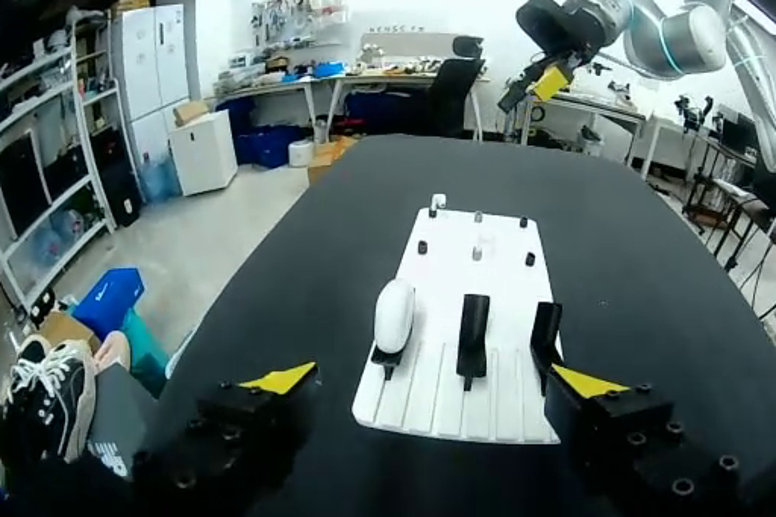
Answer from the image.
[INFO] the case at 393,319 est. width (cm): 2.7
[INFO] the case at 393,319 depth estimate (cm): 21.6
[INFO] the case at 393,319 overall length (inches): 2.2
